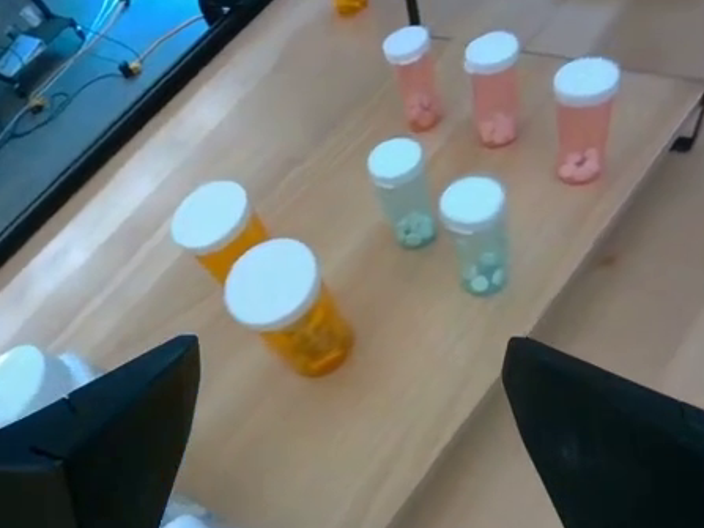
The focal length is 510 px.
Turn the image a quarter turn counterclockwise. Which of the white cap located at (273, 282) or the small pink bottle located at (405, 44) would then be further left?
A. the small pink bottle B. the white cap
A
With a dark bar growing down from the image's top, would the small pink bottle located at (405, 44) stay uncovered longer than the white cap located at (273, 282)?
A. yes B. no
B
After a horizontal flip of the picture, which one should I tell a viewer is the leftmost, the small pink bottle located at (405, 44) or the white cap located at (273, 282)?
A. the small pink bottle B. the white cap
A
